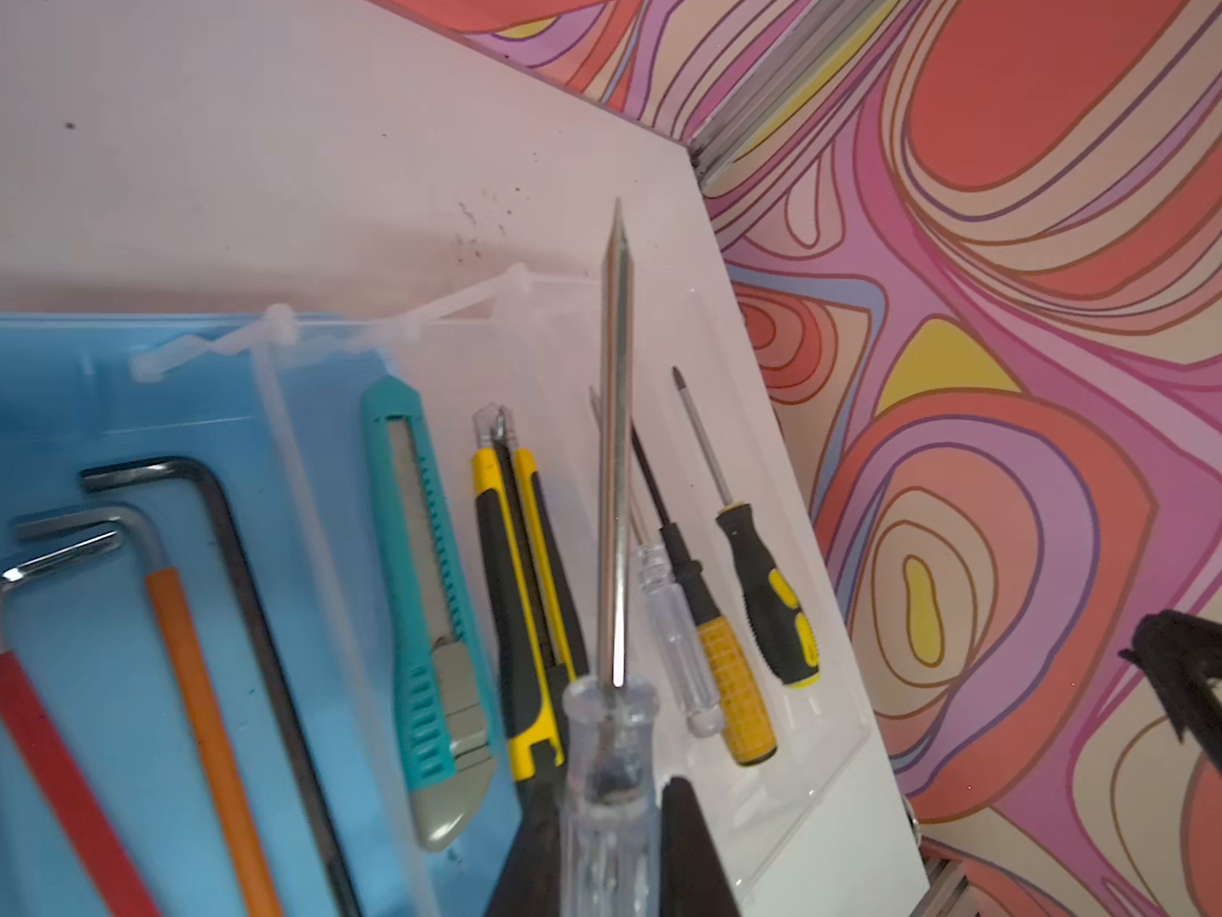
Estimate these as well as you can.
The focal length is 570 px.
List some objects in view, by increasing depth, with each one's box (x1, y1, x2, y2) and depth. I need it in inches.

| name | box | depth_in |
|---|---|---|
| teal utility knife | [362, 376, 501, 852] | 7.8 |
| yellow black screwdriver | [632, 427, 777, 767] | 9.1 |
| yellow black screwdriver | [672, 367, 819, 688] | 10.3 |

